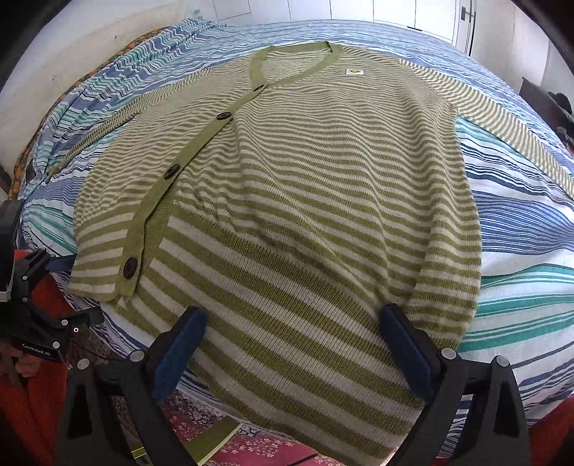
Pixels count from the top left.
1. The bottom button at 129,267 is how far from the cardigan at 305,200? I need it in mm. No need to be exact. Number only.
114
2. Quick check: how far is pixel 419,347 from pixel 196,294? I need it in mm. No need to be exact. Number only.
102
3. how far between pixel 438,248 and pixel 406,374
I need it in mm. No need to be exact. Number only.
60
4. distance camera the bottom button at 129,267
I need it in mm. No need to be exact. Number only.
111
5. What's the z-distance of the cardigan at 305,200 from the camera? I need it in mm. No need to be exact. Number only.
113
6. Pixel 197,397 nearer to the lens than pixel 248,172? (yes/no)
Yes.
7. Between pixel 419,347 and pixel 438,248, which is nearer the lens?
pixel 419,347
8. Give me the difference in range between pixel 420,163 and pixel 196,294, the first being farther. I need it in mm. No need to be exact. Number only.
22
